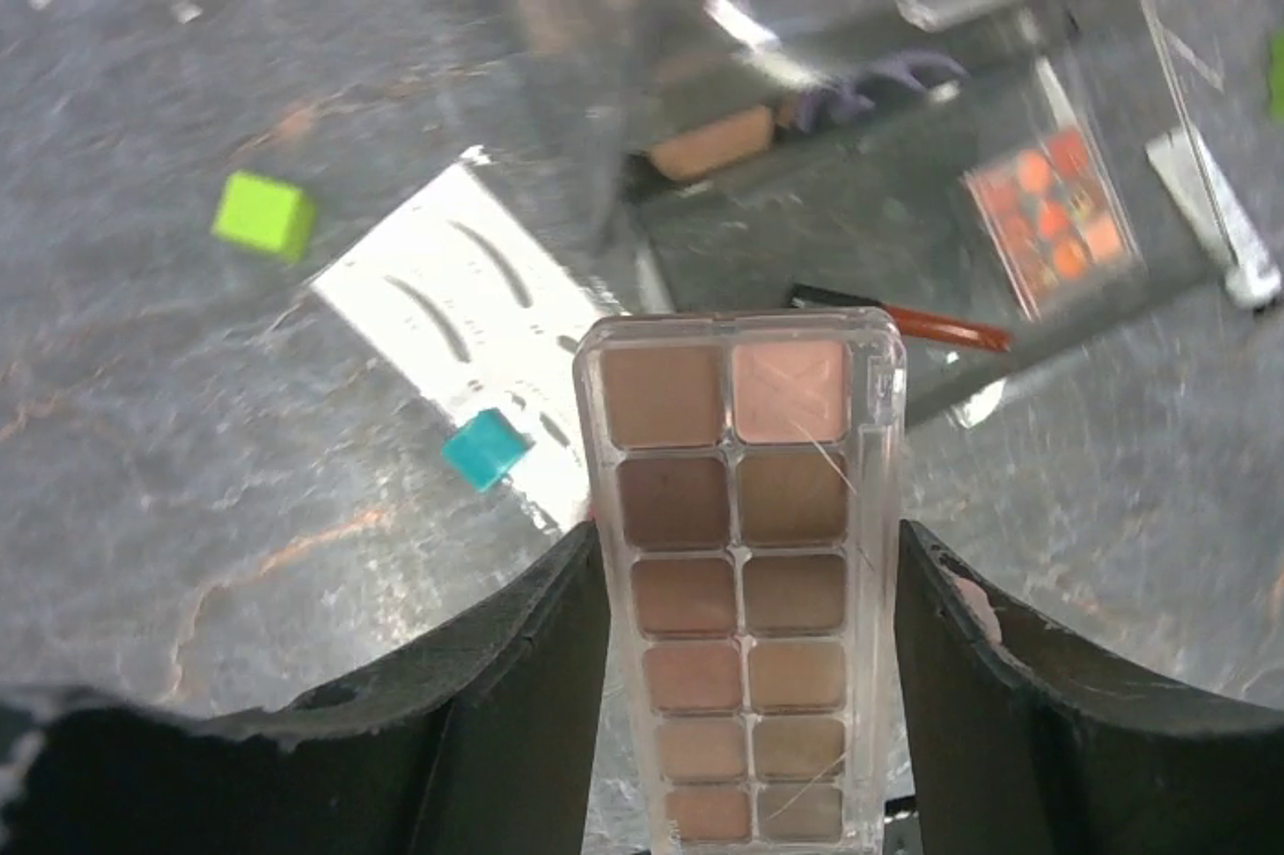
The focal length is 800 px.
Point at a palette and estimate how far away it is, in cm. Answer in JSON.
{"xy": [1039, 191], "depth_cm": 35.3}
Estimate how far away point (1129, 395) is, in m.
0.434
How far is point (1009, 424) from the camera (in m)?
0.414
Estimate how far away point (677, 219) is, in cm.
36.9
